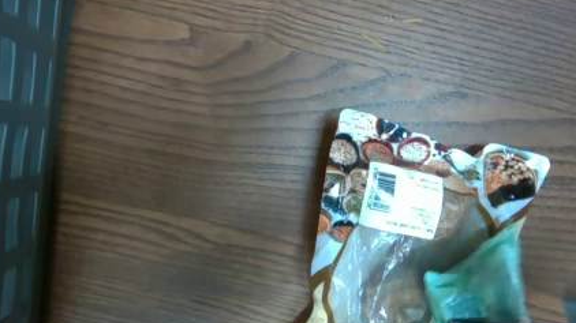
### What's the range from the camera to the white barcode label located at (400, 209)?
27.5 centimetres

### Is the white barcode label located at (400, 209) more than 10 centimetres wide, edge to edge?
No

